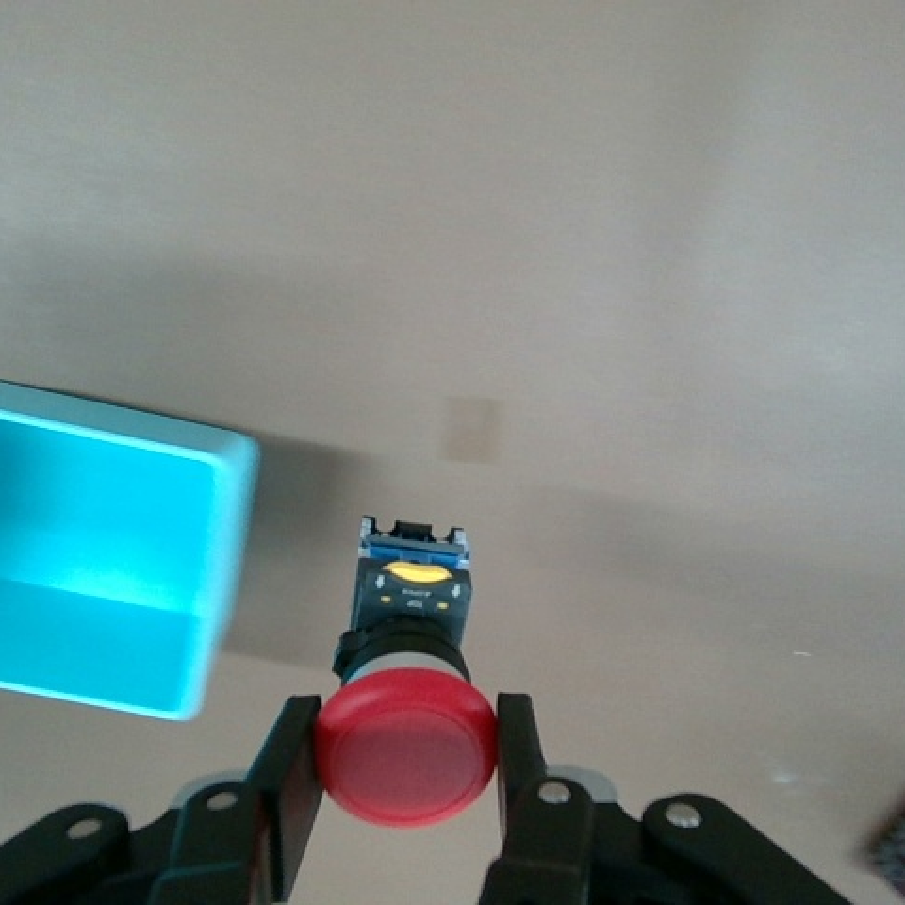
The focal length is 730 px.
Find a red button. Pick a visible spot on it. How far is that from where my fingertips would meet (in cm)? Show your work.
Where the fingertips would meet: pixel (408, 736), depth ≈ 16.4 cm
Red button: pixel (404, 736), depth ≈ 13.8 cm
Ahead = object depth − fingertip depth = 13.8 − 16.4 = -2.6 cm
Right of the fingertips ≈ 0.1 cm
Down from the fingertips ≈ -1.0 cm
Total distance = √(ahead² + right² + down²) = √((-2.6)² + 0.1² + (-1.0)²) = 2.8 cm
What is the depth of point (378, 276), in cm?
31.0
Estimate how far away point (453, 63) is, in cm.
29.2
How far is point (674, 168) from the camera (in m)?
0.303
